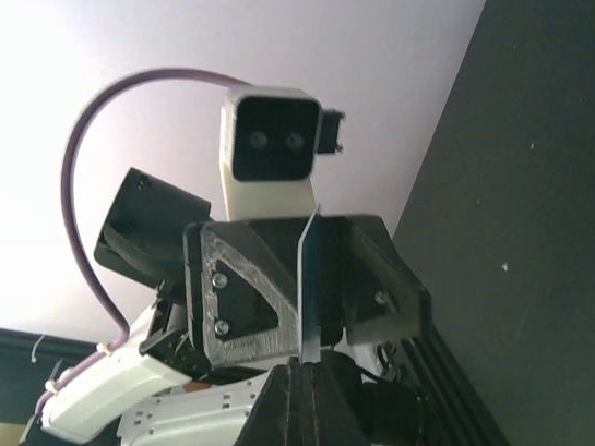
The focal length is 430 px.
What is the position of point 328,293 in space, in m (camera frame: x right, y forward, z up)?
(0.011, 0.157, -0.026)

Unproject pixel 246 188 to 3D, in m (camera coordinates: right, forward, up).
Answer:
(-0.025, 0.210, 0.017)

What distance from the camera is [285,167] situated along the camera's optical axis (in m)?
0.21

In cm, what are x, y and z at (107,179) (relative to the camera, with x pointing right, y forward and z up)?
(-28.4, 63.3, 6.5)

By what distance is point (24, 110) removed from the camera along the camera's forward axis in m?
0.58

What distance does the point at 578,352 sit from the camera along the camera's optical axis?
29.7cm

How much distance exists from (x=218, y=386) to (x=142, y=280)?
0.19 metres

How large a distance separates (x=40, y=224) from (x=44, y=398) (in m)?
0.33

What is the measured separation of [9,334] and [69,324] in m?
0.10

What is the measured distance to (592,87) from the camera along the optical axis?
338 mm

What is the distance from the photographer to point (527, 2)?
44.6 cm

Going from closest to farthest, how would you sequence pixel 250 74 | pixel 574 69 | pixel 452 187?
pixel 574 69 < pixel 452 187 < pixel 250 74

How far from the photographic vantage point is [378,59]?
0.61 m

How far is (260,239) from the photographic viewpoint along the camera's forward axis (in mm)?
176

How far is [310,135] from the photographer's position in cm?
21.1

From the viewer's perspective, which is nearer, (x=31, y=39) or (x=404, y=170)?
(x=31, y=39)

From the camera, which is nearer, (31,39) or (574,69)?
(574,69)

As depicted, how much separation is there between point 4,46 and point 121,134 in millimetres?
176

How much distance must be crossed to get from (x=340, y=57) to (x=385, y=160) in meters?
0.17

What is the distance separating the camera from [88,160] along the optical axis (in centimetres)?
61.9

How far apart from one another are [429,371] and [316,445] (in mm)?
426

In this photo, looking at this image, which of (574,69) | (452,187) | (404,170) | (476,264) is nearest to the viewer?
(574,69)

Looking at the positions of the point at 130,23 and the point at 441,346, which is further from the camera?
the point at 130,23
